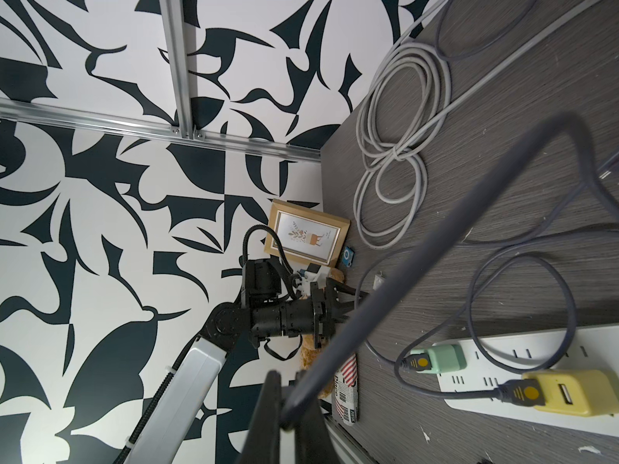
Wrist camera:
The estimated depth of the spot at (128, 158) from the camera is 65.5 centimeters.
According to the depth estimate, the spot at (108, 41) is 45.1 centimeters from the camera.
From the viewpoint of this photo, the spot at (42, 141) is 58.7 centimeters away.
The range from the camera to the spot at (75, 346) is 54.3 centimeters.
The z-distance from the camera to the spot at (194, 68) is 52.6 centimeters.
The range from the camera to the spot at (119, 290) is 59.6 centimeters.
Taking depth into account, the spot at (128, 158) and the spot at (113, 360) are 46.8 centimeters apart.
